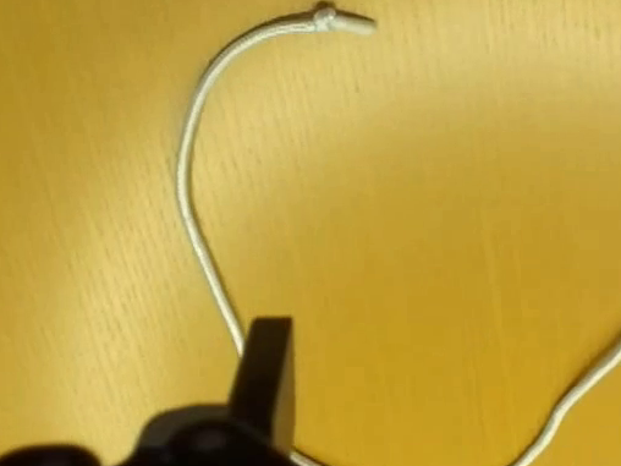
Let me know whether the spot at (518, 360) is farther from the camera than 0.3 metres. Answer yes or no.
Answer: yes
